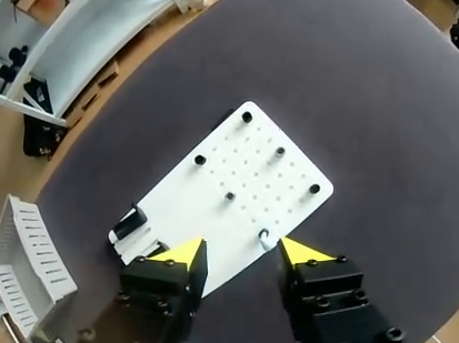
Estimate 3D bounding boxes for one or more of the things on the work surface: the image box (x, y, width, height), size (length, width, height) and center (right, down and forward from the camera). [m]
white pegboard: [117, 102, 216, 193]; [0.287, 0.158, 0.016]; [-0.029, 0.061, 0.293] m

